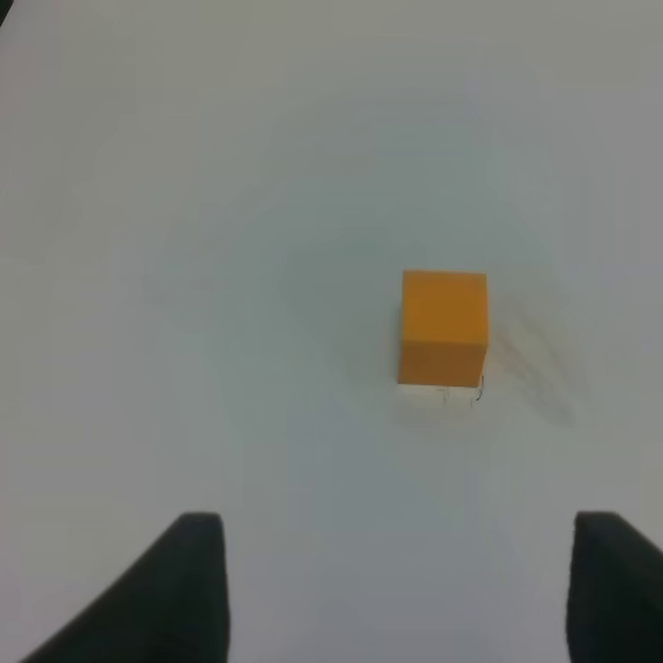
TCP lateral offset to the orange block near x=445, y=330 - right by 0.025 metres
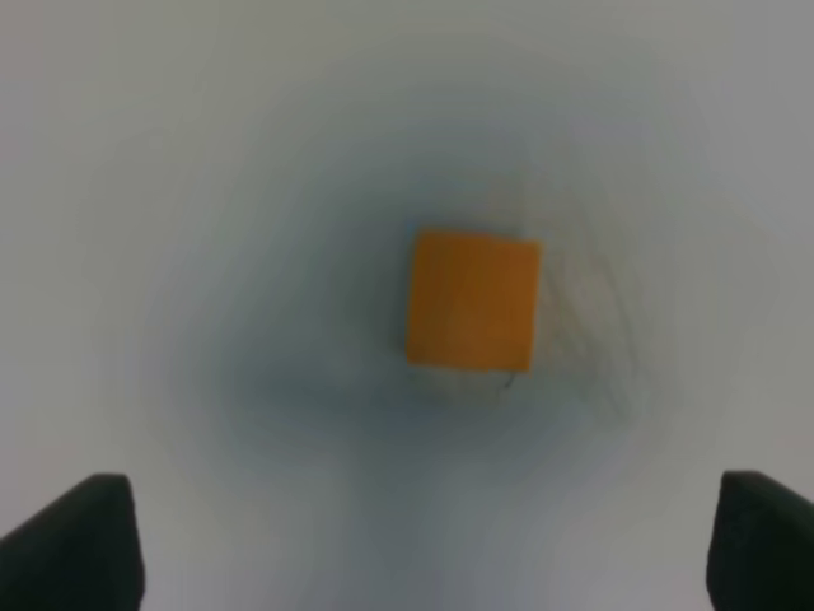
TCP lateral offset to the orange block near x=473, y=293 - right by 0.015 metres
